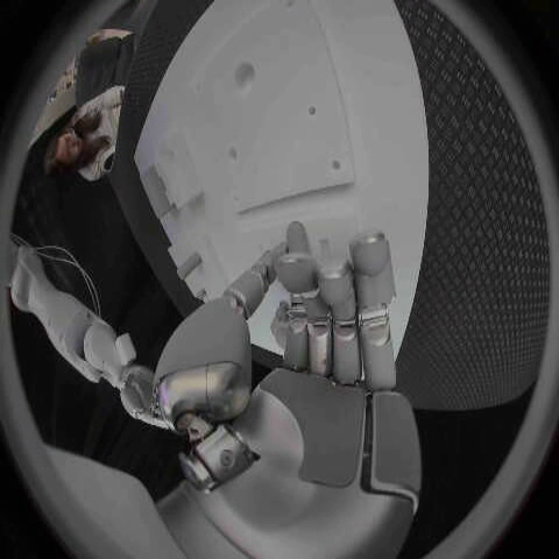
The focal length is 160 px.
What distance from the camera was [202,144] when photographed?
0.121 meters

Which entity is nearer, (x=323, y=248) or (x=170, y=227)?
(x=323, y=248)

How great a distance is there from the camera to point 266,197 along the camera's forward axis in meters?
0.118

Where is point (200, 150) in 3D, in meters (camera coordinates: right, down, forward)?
(-0.082, -0.103, 0.126)

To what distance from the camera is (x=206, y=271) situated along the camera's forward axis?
219 millimetres

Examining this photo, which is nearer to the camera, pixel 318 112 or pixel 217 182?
pixel 318 112

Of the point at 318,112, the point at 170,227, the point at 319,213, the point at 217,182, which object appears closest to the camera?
the point at 318,112

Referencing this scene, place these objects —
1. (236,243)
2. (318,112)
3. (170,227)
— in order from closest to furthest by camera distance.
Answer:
(318,112), (236,243), (170,227)

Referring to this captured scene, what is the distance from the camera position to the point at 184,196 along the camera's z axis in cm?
13.8

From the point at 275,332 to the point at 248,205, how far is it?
14.0cm

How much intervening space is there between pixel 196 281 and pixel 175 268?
5.42 inches

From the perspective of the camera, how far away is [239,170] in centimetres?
11.5

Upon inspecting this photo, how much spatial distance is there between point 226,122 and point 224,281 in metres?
0.162

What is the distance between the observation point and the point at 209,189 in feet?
0.486

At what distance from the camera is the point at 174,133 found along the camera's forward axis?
117mm

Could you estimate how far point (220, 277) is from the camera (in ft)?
0.699

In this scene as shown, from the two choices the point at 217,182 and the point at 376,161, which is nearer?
the point at 376,161

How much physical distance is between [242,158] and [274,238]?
2.35 inches

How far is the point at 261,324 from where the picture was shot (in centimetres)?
25.3

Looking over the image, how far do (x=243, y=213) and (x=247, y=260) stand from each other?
4.5 centimetres

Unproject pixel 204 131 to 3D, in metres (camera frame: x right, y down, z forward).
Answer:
(-0.073, -0.112, 0.112)

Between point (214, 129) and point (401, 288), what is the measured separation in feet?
0.647

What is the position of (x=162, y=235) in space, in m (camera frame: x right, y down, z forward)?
(-0.262, -0.075, 0.280)
